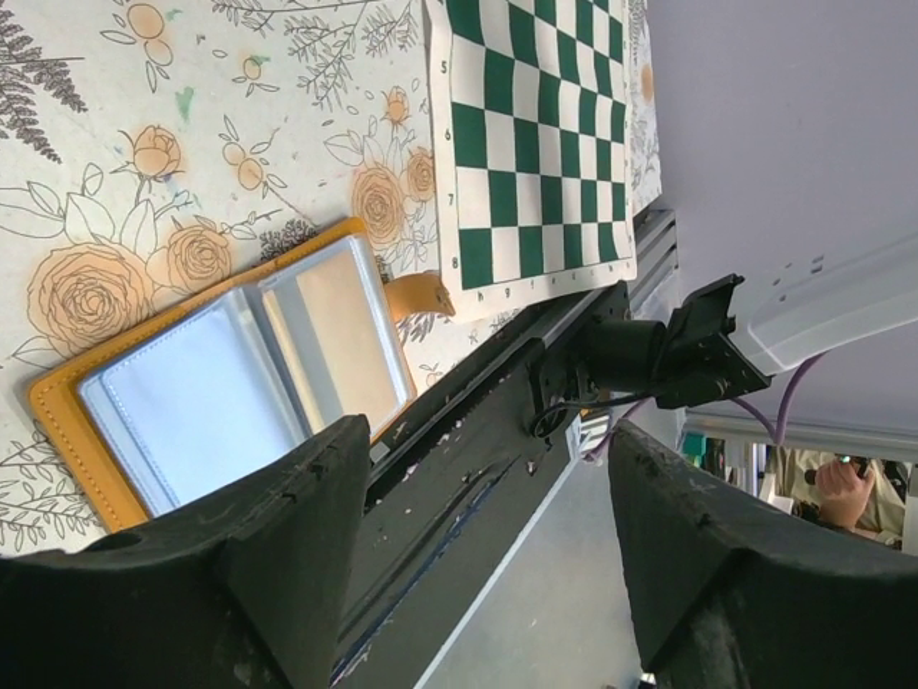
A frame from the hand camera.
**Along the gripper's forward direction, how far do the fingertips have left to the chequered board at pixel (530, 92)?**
343mm.

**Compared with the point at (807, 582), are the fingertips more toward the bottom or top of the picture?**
Top.

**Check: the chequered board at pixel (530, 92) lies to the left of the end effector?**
no

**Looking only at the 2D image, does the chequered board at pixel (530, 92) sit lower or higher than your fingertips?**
Higher.

